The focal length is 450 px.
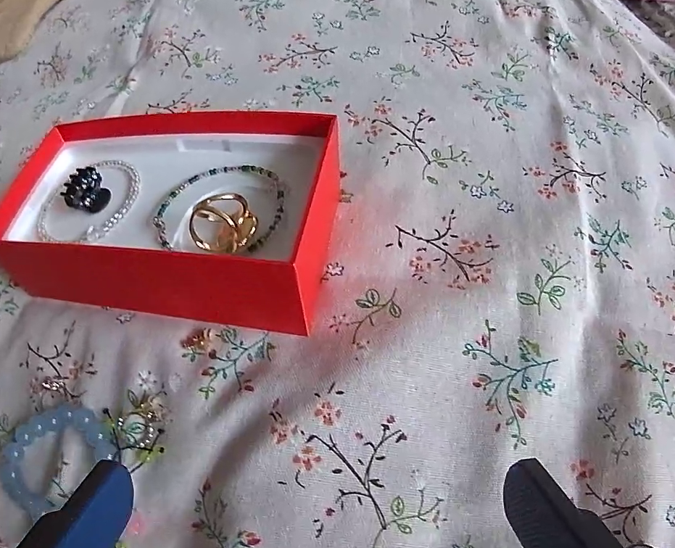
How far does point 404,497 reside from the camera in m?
0.162

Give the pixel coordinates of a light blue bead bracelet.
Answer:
[22,449]

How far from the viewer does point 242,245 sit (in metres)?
0.195

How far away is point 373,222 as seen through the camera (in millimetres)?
239

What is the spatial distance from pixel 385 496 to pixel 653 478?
12.3 cm

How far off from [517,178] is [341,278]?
12.5cm

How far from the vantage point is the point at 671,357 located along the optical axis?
7.05 inches

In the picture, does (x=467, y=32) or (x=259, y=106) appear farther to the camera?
(x=467, y=32)

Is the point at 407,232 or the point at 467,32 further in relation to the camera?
the point at 467,32

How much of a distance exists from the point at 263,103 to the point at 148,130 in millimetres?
93

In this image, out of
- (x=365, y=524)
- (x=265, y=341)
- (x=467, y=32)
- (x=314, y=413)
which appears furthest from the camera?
(x=467, y=32)

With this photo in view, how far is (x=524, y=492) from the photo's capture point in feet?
0.295

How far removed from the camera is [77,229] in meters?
0.208

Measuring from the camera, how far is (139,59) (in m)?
0.348

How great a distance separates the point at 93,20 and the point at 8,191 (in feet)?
0.982

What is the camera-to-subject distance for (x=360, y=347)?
0.193m

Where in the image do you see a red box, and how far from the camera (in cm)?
(162, 281), 18.5 cm

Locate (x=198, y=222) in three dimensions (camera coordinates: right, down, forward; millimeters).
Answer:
(-66, -26, 206)

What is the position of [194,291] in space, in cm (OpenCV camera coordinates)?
(-6.2, 0.7, 18.8)
